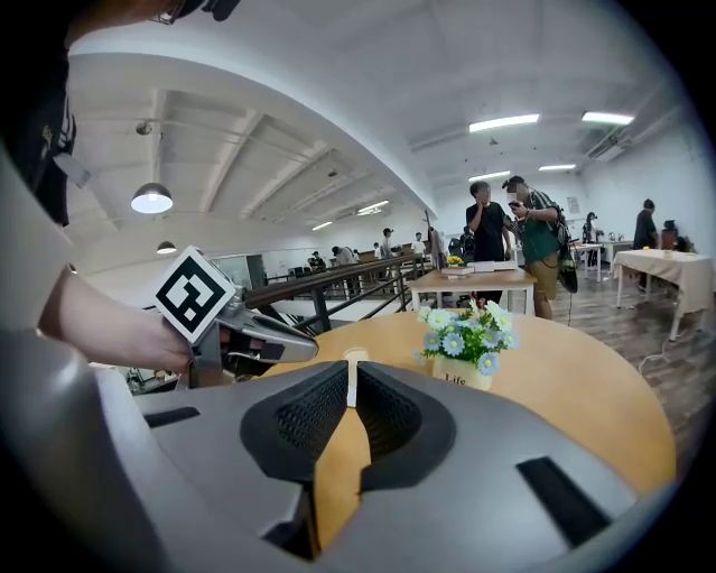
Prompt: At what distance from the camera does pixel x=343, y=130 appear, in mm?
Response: 1127 millimeters

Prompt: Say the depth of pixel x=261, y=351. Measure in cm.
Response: 16.4 centimeters

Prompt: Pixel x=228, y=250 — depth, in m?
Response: 5.107 meters

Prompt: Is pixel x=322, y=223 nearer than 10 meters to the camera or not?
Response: yes

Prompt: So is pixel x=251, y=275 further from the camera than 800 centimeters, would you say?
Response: no

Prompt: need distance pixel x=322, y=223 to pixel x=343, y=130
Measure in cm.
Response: 524.1 centimeters

